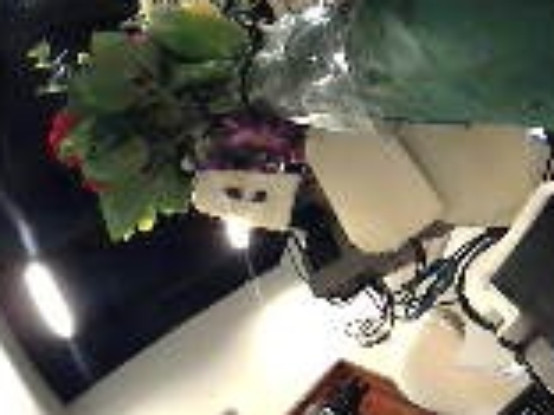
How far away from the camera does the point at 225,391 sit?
220.3 centimetres

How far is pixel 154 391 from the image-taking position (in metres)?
2.391

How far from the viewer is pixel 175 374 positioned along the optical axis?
100.99 inches

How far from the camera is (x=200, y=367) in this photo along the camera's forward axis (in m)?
2.575

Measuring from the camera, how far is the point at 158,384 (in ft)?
8.132

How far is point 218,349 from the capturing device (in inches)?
108.52
